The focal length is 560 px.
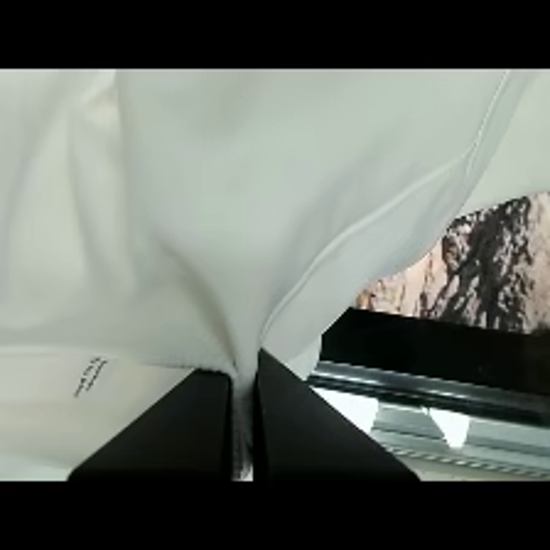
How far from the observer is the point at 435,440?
41.6 cm

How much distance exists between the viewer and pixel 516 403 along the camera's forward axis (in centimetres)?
40.3

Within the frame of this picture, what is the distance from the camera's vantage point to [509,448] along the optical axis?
41.1 cm

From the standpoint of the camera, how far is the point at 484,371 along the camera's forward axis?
0.40m

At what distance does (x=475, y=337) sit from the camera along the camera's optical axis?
0.39m

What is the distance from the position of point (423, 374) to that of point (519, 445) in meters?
0.09

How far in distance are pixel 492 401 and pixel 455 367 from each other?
38 millimetres

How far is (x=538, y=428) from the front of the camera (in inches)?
15.96

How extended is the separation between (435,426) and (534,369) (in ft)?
0.26

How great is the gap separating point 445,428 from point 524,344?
81mm

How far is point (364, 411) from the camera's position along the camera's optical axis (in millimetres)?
418

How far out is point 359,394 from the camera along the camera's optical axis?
414mm

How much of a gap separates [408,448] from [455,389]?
57 mm

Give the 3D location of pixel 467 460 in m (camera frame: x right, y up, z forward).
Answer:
(0.169, -0.116, 0.416)

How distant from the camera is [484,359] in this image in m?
0.40

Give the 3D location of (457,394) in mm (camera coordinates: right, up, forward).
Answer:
(158, -65, 406)

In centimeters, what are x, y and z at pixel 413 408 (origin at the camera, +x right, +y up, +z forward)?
(12.8, -7.7, 41.3)
